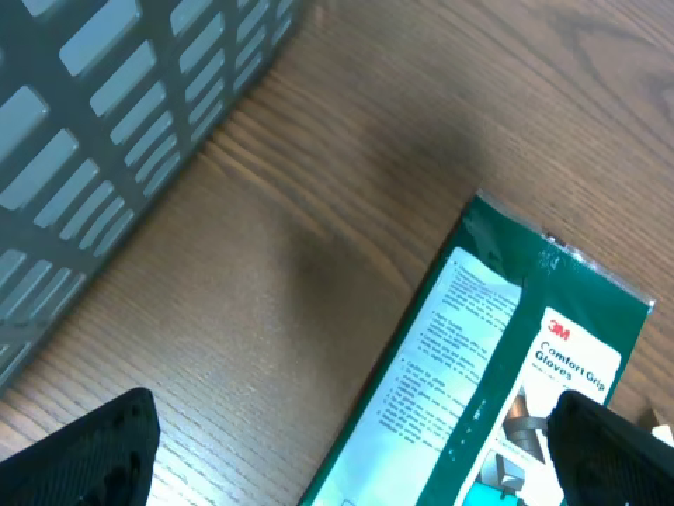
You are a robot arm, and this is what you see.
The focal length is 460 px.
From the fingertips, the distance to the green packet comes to 8.4 inches.
